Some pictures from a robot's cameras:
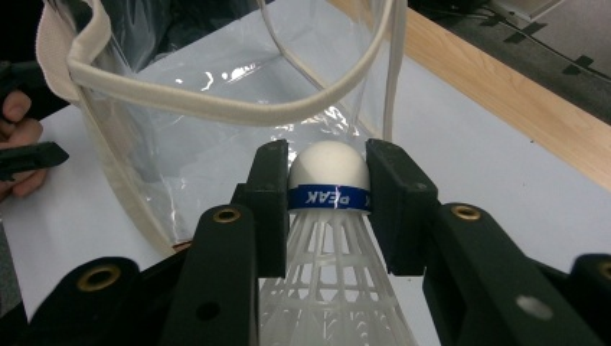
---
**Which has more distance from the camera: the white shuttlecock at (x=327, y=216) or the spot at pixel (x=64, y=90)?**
The spot at pixel (x=64, y=90)

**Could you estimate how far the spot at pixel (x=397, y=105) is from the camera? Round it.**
Around 36 cm

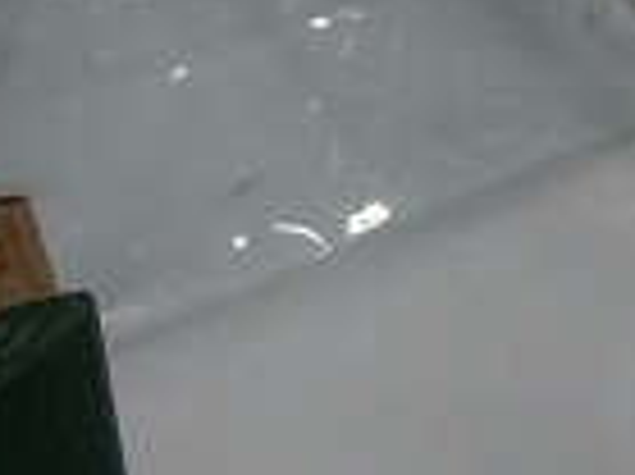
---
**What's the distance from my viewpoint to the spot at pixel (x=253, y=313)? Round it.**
Around 28 cm

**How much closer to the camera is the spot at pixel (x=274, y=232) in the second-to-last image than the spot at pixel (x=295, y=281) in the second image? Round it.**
20 cm

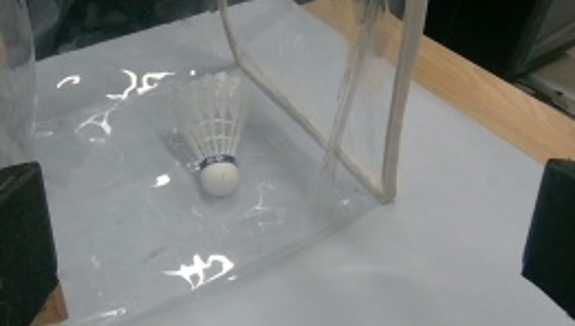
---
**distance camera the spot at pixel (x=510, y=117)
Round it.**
Around 44 cm

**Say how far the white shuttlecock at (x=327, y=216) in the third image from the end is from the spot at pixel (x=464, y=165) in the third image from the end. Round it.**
Around 28 cm

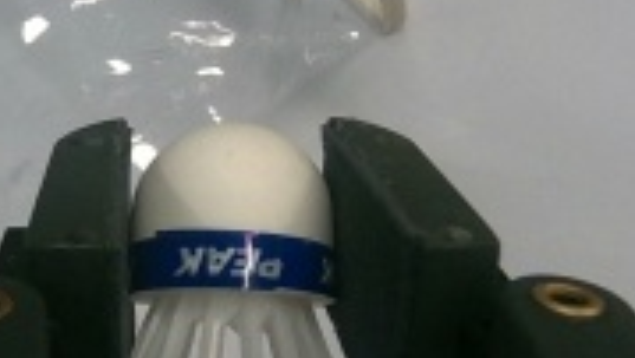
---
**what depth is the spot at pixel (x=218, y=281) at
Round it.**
Around 9 cm

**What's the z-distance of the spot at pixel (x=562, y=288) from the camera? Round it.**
Around 8 cm

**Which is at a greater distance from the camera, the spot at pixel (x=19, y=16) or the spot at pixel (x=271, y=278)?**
The spot at pixel (x=19, y=16)

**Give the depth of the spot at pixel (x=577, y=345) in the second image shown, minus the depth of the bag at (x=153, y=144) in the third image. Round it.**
-11 cm

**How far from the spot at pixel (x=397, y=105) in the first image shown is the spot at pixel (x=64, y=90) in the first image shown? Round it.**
Around 31 cm

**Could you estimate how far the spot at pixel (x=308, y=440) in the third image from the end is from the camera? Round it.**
Around 25 cm

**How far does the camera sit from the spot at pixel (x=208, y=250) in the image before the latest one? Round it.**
Around 30 cm

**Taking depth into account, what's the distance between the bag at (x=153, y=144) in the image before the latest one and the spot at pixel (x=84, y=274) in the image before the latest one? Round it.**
Around 12 cm

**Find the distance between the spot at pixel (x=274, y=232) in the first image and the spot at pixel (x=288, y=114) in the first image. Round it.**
Around 5 cm

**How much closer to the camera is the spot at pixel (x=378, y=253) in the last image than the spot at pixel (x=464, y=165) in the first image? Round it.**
23 cm

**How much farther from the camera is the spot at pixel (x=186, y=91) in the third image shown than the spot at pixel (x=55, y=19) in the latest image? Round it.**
10 cm

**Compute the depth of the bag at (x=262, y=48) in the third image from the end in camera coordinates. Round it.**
Around 35 cm

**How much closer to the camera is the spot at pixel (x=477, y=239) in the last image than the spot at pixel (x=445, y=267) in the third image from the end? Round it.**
19 cm

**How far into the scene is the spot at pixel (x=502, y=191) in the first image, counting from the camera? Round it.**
Around 30 cm

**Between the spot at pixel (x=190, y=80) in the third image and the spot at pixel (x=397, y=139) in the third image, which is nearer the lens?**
The spot at pixel (x=397, y=139) in the third image

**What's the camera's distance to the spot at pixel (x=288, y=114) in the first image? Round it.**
Around 11 cm

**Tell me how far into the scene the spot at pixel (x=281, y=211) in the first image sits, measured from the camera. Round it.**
Around 8 cm

